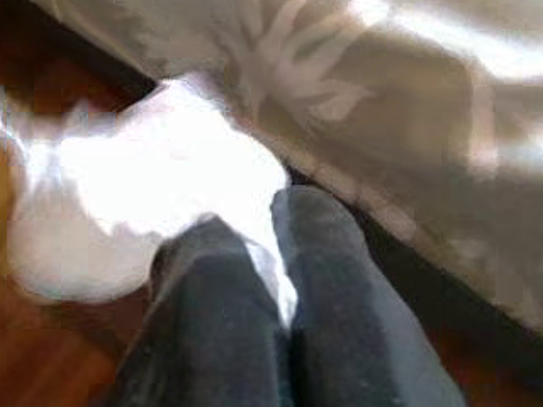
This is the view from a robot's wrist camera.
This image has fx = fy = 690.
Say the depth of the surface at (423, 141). The camera is 31.7 centimetres from the surface at (423, 141).
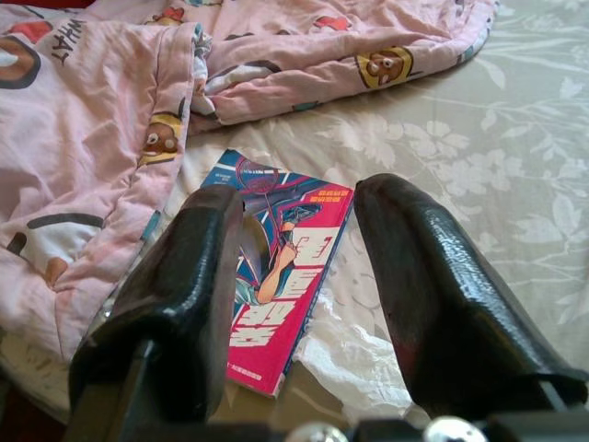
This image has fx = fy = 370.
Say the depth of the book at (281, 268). The camera is 32.0 centimetres from the book at (281, 268).
